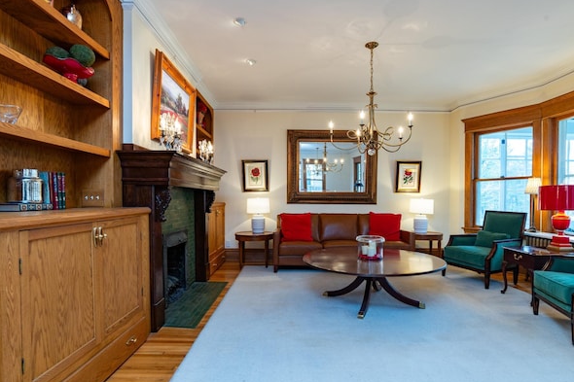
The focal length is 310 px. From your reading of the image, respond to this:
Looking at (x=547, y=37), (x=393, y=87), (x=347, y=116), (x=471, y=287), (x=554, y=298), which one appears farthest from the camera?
(x=347, y=116)

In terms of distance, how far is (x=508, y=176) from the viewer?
190 inches

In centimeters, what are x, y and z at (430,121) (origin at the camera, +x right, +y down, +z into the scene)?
(264, -127, 564)

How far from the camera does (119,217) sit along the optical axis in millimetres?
2166

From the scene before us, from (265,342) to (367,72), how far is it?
11.4 ft

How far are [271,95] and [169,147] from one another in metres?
2.64

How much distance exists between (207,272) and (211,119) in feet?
8.67

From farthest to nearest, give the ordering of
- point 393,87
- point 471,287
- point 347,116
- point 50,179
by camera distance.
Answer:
point 347,116
point 393,87
point 471,287
point 50,179

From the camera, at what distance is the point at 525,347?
92.7 inches

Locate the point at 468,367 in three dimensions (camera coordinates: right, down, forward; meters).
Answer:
(1.24, 1.20, 2.09)

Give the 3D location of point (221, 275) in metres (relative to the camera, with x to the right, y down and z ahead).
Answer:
(-0.95, 1.22, 4.54)

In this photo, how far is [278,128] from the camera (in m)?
5.61

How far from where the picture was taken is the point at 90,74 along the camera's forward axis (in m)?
2.23

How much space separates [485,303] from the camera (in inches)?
130

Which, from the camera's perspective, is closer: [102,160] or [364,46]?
[102,160]

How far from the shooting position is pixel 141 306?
2488mm

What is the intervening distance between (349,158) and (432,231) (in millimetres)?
1972

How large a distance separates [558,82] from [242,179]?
4.82 metres

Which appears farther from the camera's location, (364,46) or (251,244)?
(251,244)

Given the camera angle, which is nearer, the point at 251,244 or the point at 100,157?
the point at 100,157

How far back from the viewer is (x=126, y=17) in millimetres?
2552

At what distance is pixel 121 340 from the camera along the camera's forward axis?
2182 millimetres

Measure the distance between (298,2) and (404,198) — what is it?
402cm
